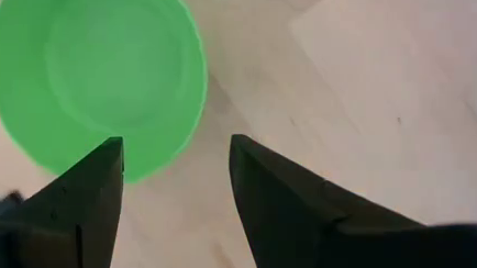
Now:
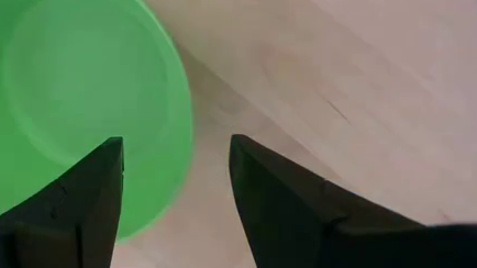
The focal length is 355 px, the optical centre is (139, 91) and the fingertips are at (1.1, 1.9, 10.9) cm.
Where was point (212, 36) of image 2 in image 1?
[224, 54]
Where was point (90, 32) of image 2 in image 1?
[131, 24]
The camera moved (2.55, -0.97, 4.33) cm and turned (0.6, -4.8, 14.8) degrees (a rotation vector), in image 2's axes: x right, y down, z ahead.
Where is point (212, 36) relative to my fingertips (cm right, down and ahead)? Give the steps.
Same point in image 1: (224, 54)
Lens distortion: small
Corrected for the turn = (224, 54) rotated by (-0.6, 4.8, -14.8) degrees = (243, 32)
Disparity in x = 243 - 212 = 31 px
Pixels from centre = 243 - 139 = 104 px
Depth = (focal length * move right - pixels from centre * move ahead) / disparity = (355 * 2.55 - 104 * 4.33) / 31 = (905.25 - 450.32) / 31 = 454.93 / 31 = 14.7 cm
Right of the camera = (x - centre x) * depth / focal length = (212 - 139) * 14.7 / 355 = 3.0 cm
Down from the camera = (y - centre y) * depth / focal length = (36 - 91) * 14.7 / 355 = -2.3 cm
From the fingertips = (right, down, depth) - fingertips = (3.0, -2.3, 14.7) - (1.1, 1.9, 10.9) = (1.9, -4.2, 3.8) cm
Between the fingers? no
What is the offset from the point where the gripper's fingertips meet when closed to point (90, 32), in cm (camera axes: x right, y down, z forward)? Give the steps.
Same point in image 1: (131, 24)
Lens distortion: small
Corrected for the turn = (131, 24) rotated by (-0.6, 4.8, -14.8) degrees = (144, 28)
Disparity in x = 144 - 90 = 54 px
Pixels from centre = 144 - 139 = 5 px
Depth = (focal length * move right - pixels from centre * move ahead) / disparity = (355 * 2.55 - 5 * 4.33) / 54 = (905.25 - 21.65) / 54 = 883.6 / 54 = 16.4 cm
Right of the camera = (x - centre x) * depth / focal length = (90 - 139) * 16.4 / 355 = -2.3 cm
Down from the camera = (y - centre y) * depth / focal length = (32 - 91) * 16.4 / 355 = -2.7 cm
From the fingertips = (right, down, depth) - fingertips = (-2.3, -2.7, 16.4) - (1.1, 1.9, 10.9) = (-3.4, -4.6, 5.5) cm
Between the fingers? no
